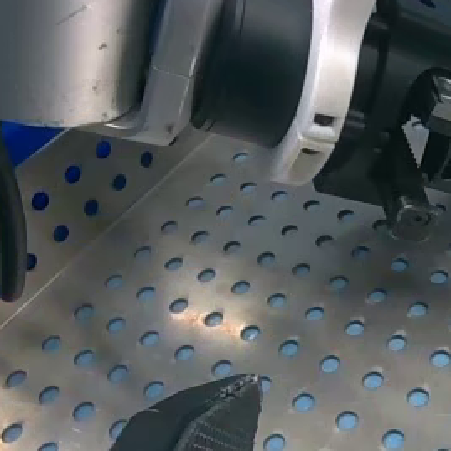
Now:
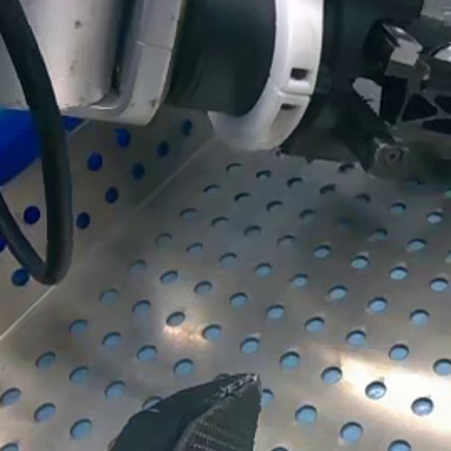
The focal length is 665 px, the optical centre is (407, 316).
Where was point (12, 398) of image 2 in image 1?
[18, 379]
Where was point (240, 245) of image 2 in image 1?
[245, 235]
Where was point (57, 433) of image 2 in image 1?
[61, 415]
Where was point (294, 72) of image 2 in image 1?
moved
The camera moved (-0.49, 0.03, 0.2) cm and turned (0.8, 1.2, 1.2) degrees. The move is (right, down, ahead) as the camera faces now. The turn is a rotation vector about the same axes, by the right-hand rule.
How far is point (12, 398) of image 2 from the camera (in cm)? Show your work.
Match in image 1: (18, 379)
Lens distortion: too large to triangulate
Estimated depth ≈ 20.9 cm
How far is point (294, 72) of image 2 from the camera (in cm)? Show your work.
Match in image 1: it moved, so can't triangulate
Estimated depth ≈ 19.3 cm
